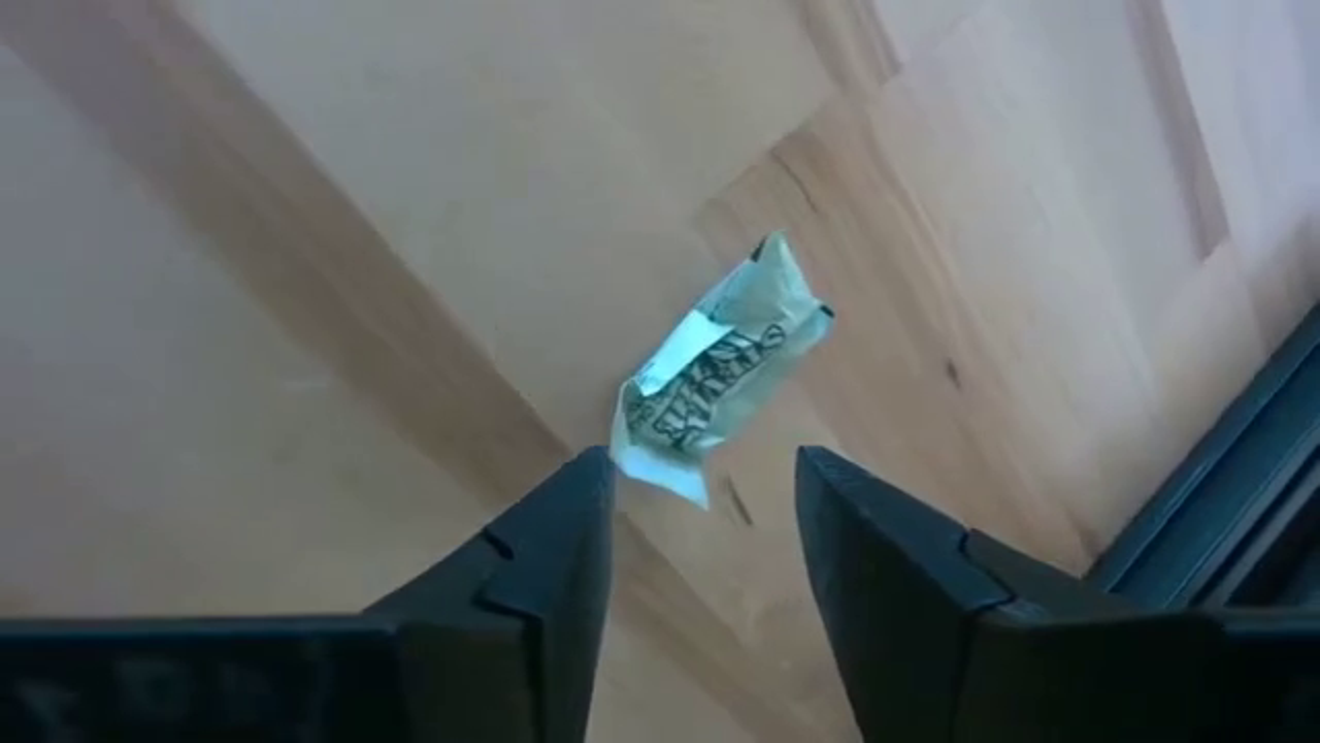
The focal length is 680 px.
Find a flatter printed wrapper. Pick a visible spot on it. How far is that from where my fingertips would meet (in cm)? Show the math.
Where the fingertips would meet: at (720, 486), depth ≈ 10.9 cm
Flatter printed wrapper: at (757, 320), depth ≈ 12.5 cm
Ahead = object depth - fingertip depth = 12.5 - 10.9 = 1.6 cm
Right of the fingertips ≈ 0.9 cm
Down from the fingertips ≈ -2.8 cm
Straight-line distance = √(ahead² + right² + down²) = √(1.6² + 0.9² + (-2.8)²) = 3.3 cm
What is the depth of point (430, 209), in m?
0.11
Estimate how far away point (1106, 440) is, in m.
0.18
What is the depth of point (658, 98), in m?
0.12
